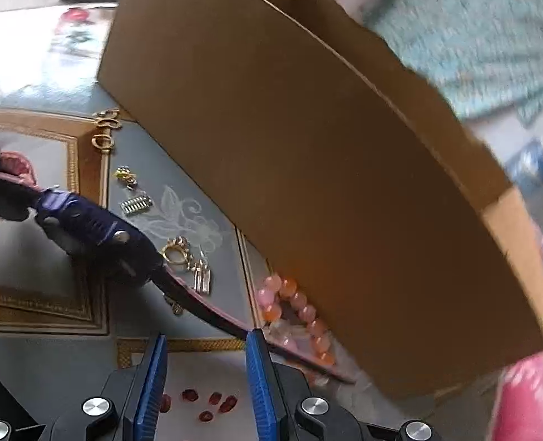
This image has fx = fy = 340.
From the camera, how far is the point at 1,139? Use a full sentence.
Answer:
From the look of it, the point at 1,139 is 4.5 inches from the camera.
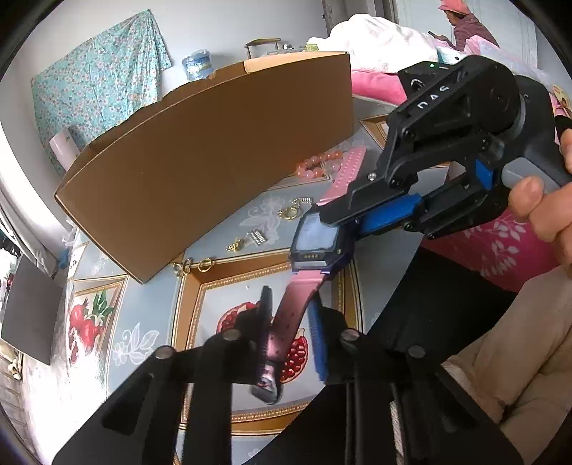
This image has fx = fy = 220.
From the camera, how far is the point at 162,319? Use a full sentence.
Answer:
From the look of it, the point at 162,319 is 5.6 inches from the camera.
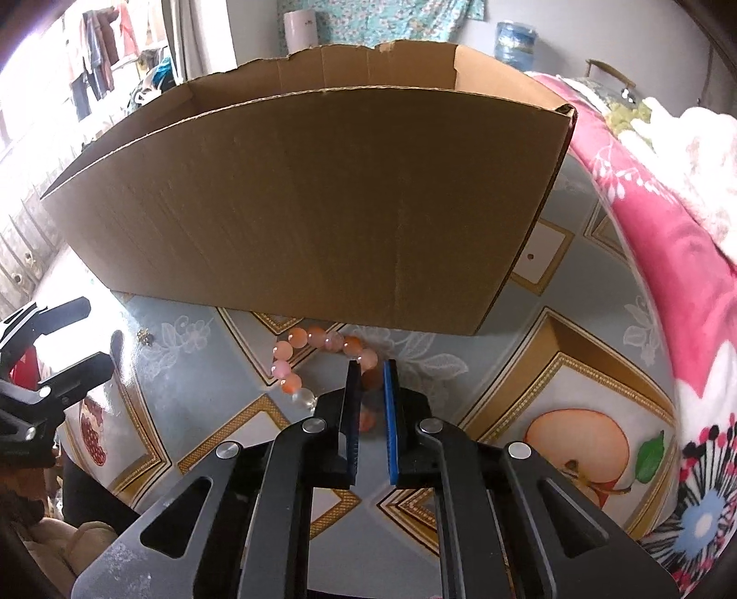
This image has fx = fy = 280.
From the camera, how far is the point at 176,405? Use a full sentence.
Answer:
From the look of it, the point at 176,405 is 4.6 inches from the camera.
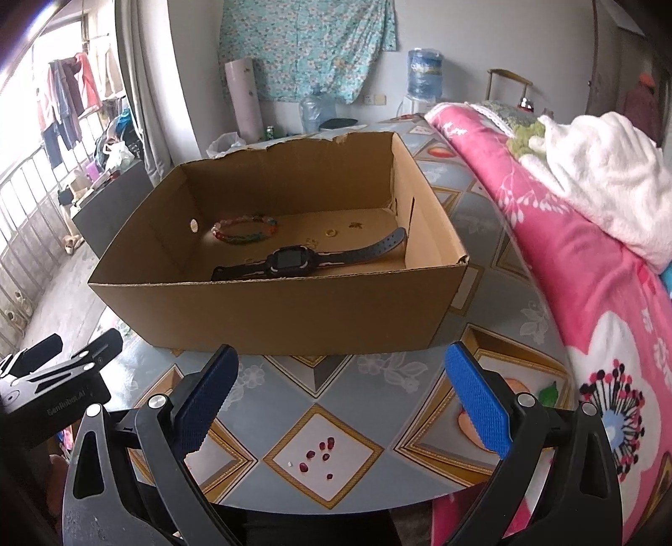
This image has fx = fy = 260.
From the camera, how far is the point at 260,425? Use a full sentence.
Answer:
From the look of it, the point at 260,425 is 7.0 inches from the camera.
